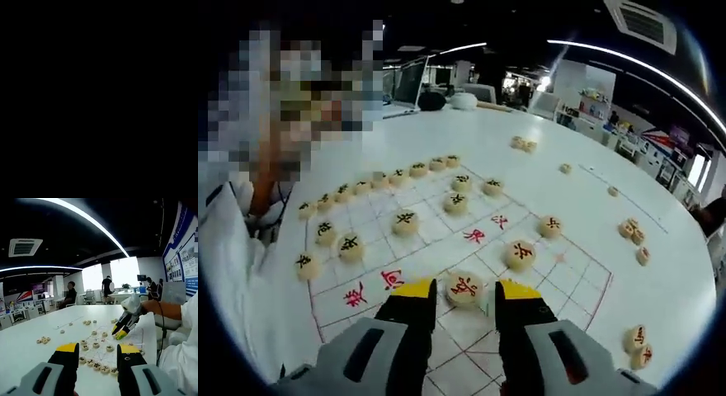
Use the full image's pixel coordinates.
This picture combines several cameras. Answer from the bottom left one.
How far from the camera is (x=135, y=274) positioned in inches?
173.10

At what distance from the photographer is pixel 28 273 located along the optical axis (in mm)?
3925

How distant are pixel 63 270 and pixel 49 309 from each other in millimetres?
2938

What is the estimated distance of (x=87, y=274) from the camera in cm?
588.3

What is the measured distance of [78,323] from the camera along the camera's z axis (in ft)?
1.945

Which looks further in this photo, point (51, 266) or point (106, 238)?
point (51, 266)

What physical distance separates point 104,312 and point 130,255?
184.06 inches

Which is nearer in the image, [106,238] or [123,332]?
[123,332]

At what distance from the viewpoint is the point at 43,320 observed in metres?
0.734

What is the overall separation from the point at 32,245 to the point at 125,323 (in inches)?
105.97

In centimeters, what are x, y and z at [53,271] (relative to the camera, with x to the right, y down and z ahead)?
(-315.4, -183.2, 529.1)

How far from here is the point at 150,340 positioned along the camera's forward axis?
286 mm

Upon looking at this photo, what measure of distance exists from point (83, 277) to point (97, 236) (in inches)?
147.83

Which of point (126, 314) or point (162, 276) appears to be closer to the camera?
point (126, 314)

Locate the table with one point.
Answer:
(19, 350)

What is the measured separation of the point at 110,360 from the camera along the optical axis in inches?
8.75

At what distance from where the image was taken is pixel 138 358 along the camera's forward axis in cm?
6.0

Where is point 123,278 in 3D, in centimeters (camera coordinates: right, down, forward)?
(137.1, -107.9, 476.8)
